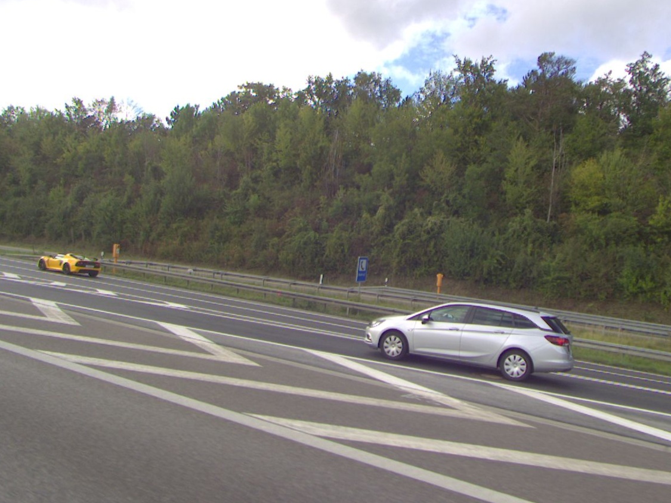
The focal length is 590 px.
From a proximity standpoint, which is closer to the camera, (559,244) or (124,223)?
(559,244)

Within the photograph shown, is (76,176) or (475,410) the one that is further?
(76,176)

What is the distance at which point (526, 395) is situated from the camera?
1013 cm

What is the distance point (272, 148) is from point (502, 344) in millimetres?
55916

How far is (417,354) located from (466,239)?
107ft

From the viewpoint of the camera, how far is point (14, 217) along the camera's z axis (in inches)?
2751

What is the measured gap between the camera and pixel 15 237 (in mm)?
67173

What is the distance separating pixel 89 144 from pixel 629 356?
72.9 meters

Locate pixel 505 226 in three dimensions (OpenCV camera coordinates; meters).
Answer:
(13.48, -1.87, 46.16)

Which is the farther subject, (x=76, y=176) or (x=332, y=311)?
(x=76, y=176)

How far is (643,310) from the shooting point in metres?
37.9

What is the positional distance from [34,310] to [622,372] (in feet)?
54.4

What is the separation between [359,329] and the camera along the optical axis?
70.3ft

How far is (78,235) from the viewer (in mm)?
64693

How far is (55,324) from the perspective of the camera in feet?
38.8

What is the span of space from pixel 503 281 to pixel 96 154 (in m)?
55.7

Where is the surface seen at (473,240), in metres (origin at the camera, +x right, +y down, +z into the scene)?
(10.44, -0.77, 43.91)

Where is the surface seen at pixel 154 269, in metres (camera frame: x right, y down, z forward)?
(-12.61, 1.21, 41.73)

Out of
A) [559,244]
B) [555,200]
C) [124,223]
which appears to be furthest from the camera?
[124,223]

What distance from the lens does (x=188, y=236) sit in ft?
188

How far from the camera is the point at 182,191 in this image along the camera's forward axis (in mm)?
59236

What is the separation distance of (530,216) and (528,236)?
5.34 ft

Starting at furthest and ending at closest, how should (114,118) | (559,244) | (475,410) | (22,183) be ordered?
(114,118) → (22,183) → (559,244) → (475,410)
